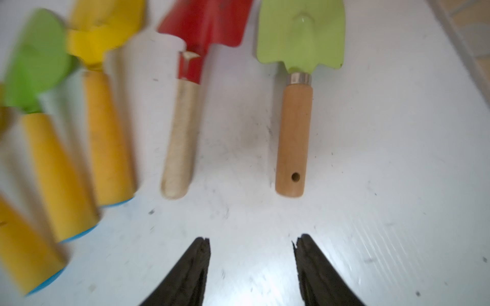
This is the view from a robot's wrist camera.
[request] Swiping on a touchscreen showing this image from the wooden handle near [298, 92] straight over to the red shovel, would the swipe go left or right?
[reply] left
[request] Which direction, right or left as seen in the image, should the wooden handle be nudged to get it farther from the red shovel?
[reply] right
